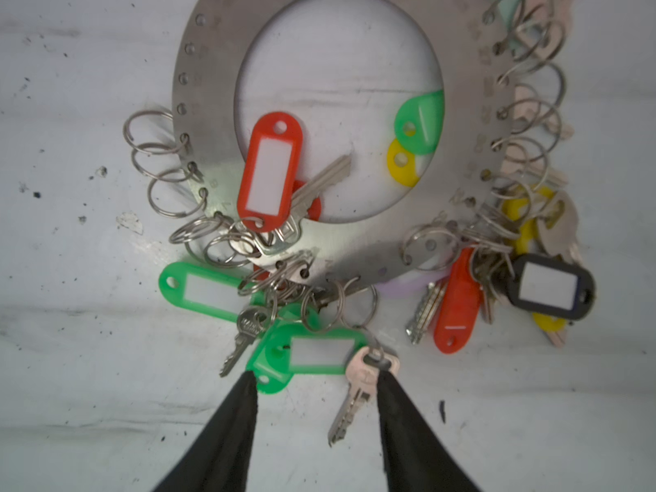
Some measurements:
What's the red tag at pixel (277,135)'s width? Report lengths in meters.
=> ~0.021 meters
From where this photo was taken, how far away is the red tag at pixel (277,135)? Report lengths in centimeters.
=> ~11.6 centimeters
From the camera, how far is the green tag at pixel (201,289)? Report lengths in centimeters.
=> ~12.4 centimeters
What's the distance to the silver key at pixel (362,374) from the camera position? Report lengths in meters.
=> ~0.130 meters
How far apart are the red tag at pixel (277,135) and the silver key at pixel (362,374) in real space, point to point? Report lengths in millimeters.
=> ~109 millimeters
